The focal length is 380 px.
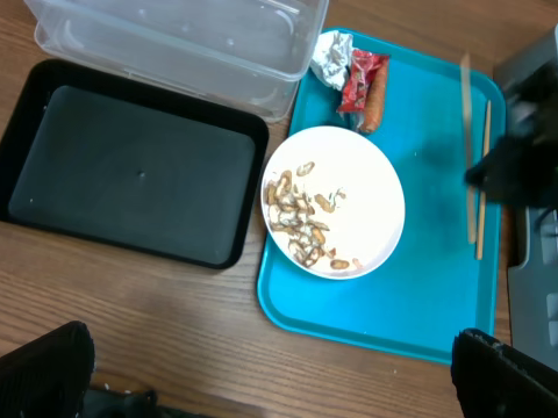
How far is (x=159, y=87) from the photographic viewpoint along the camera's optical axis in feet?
1.455

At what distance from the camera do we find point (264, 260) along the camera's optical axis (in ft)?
1.428

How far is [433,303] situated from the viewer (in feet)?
1.566

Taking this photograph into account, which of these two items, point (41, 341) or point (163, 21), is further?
point (163, 21)

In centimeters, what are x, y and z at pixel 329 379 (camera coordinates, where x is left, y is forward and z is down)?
(-5.8, 43.2, 19.5)

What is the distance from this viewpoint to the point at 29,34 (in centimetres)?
45.1

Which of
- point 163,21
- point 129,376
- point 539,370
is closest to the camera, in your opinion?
point 539,370

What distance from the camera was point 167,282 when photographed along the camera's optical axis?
1.376 ft

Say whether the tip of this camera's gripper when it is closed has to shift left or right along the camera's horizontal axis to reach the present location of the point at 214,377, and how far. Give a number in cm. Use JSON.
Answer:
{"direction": "left", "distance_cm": 6.8}

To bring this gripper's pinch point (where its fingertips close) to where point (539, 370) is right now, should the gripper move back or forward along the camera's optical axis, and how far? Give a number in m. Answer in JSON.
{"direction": "back", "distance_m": 0.025}

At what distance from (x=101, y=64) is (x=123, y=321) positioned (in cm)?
30.7

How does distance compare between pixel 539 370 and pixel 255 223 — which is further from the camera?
pixel 255 223

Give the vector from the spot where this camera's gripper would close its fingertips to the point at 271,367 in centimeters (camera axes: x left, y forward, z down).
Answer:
(0.6, 32.7, 14.4)

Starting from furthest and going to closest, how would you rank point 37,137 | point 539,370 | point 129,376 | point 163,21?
point 163,21 > point 37,137 > point 129,376 > point 539,370

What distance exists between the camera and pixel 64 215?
0.413 m

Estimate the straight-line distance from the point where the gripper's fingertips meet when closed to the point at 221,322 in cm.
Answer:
34.5

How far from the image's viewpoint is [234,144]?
1.543 ft

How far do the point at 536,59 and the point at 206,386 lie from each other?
1.986 feet

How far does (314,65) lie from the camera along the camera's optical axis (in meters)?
0.487

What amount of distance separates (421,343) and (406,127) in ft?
0.937

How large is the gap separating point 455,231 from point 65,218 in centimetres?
48.1

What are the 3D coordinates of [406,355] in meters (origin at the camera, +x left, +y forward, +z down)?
(-0.151, 0.446, 0.174)

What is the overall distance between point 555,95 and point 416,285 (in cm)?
25.3

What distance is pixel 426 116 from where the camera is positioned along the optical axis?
1.758 feet

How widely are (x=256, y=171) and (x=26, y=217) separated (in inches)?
10.26

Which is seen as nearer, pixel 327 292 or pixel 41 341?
pixel 41 341

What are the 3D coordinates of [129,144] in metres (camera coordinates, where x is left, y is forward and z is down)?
(0.177, 0.444, -0.076)
